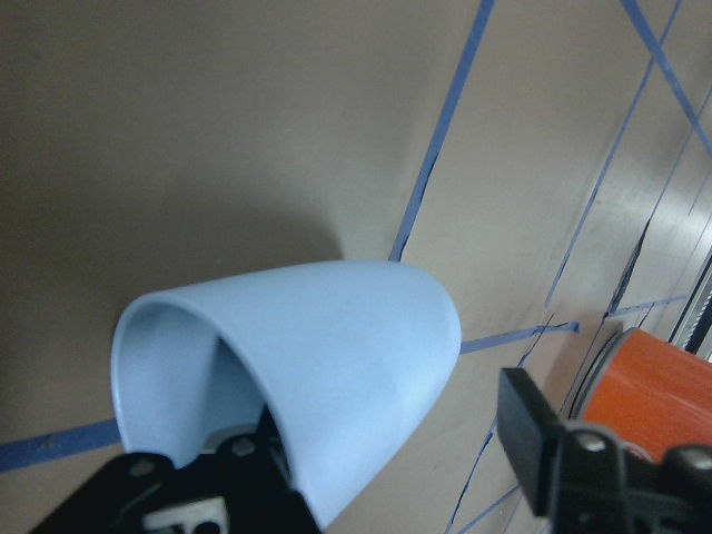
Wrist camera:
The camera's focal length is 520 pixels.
[request] how about the spot at pixel 685,359, is it farther than 30 cm from the camera
A) Yes
B) No
[reply] A) Yes
[request] Is the spot at pixel 346,470 or is the spot at pixel 170,285 the farther one from the camera?
A) the spot at pixel 346,470
B) the spot at pixel 170,285
[reply] B) the spot at pixel 170,285
[request] Is the spot at pixel 639,357 less than 50 cm from the camera?
A) Yes
B) No
[reply] B) No
[request] Give me the range from the camera to the spot at pixel 214,109.
A) 22.2 cm
B) 10.1 cm
C) 15.0 cm
[reply] C) 15.0 cm
